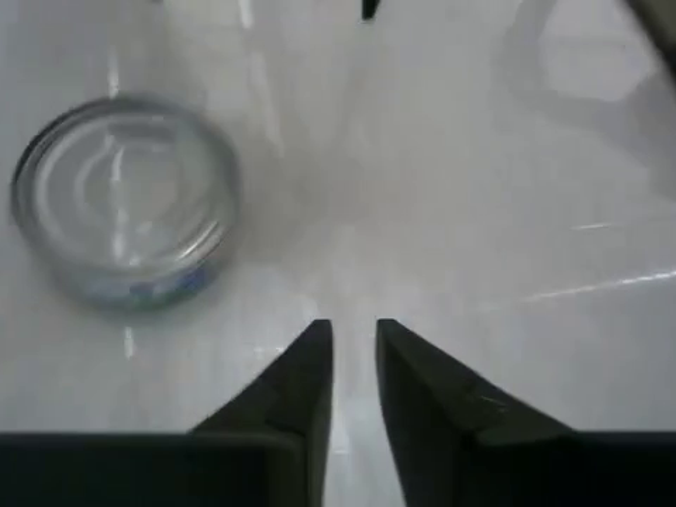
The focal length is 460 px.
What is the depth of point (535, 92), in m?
0.28
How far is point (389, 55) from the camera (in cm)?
26.6
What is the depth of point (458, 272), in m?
0.22
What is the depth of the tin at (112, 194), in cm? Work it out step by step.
Real size ≈ 8.1 cm
Edge pixels: (21, 157), (223, 240)
Size in pixels = sqrt((223 - 21)^2 + (240 - 157)^2) = 218 px
Depth = focal length * real size / size in pixels = 460 * 8.1 / 218 = 17.1 cm
